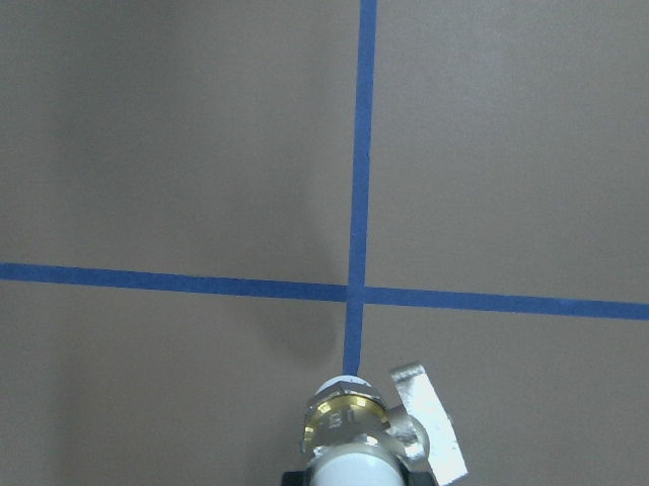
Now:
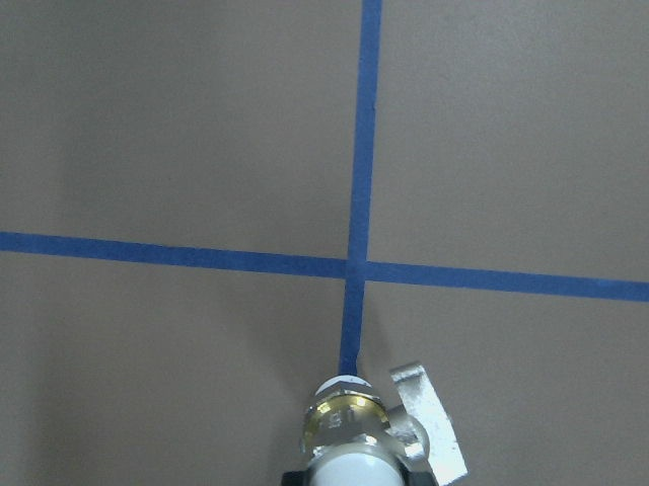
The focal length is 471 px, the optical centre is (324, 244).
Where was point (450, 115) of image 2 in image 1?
[433, 161]
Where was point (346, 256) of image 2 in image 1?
[346, 282]
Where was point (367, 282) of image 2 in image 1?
[365, 305]
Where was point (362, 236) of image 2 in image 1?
[360, 265]
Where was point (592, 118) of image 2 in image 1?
[553, 162]
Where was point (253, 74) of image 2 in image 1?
[263, 126]
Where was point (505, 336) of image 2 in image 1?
[484, 349]
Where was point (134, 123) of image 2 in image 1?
[160, 168]
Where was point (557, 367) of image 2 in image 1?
[528, 374]
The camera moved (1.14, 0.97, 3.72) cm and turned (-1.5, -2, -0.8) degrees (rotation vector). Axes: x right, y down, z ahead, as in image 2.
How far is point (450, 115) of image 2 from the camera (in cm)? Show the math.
In image 1: (433, 161)
Lens distortion: small
Corrected for the turn = (433, 161) rotated by (1.5, 2, 0.8) degrees = (452, 149)
Disparity in y = 149 − 115 = 34 px
Pixels from centre = 149 − 244 = -95 px
Depth = (focal length × move down − pixels from centre × move ahead) ÷ disparity = (471 × 0.97 − (-95) × 3.72) ÷ 34 = (456.87 − (-353.4)) ÷ 34 = 810.27 ÷ 34 = 23.8 cm
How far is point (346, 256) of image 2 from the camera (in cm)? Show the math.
In image 1: (346, 282)
Lens distortion: small
Corrected for the turn = (346, 282) rotated by (1.5, 2, 0.8) degrees = (362, 270)
Disparity in x = 362 − 346 = 16 px
Pixels from centre = 362 − 324 = 38 px
Depth = (focal length × move right − pixels from centre × move ahead) ÷ disparity = (471 × 1.14 − 38 × 3.72) ÷ 16 = (536.94 − 141.36) ÷ 16 = 395.58 ÷ 16 = 24.7 cm
